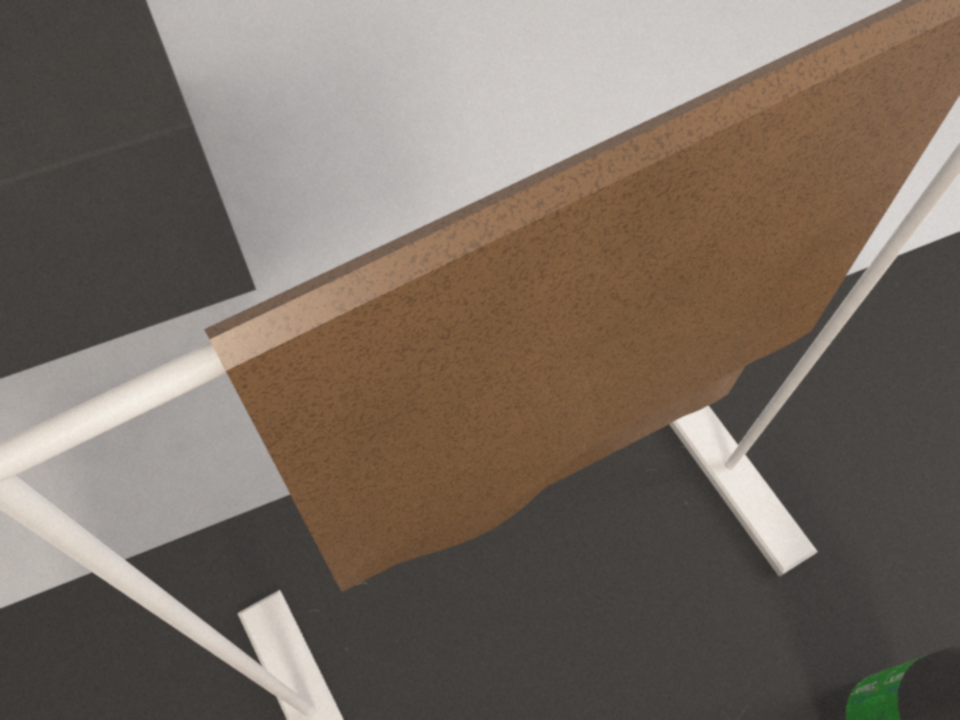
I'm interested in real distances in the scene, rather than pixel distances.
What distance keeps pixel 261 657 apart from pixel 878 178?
0.48 meters

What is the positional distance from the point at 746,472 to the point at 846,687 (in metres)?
0.15

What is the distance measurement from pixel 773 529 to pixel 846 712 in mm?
126

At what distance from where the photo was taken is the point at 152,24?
116.1cm

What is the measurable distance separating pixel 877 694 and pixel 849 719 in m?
0.04

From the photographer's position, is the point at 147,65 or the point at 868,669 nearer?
the point at 868,669

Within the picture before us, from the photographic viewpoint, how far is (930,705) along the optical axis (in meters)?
0.47

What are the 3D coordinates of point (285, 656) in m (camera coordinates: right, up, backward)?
(-0.125, -0.191, -0.606)

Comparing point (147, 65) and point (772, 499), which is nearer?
point (772, 499)

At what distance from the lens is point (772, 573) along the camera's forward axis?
647 millimetres

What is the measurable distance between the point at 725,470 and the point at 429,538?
301 millimetres

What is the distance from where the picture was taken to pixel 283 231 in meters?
1.49

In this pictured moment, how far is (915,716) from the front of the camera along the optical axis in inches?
18.98

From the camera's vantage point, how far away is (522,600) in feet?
2.09

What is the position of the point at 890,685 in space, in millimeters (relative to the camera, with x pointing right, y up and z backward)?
(225, -179, -518)

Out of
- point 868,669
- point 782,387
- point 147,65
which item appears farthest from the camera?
point 147,65

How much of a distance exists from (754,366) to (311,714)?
402 mm

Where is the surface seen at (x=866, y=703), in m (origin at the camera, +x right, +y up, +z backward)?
(0.222, -0.198, -0.543)

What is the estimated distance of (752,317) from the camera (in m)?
0.35

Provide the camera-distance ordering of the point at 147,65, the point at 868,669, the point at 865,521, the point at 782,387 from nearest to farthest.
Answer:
1. the point at 782,387
2. the point at 868,669
3. the point at 865,521
4. the point at 147,65

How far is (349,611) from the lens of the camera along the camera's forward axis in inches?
24.86

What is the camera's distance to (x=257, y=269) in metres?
1.45
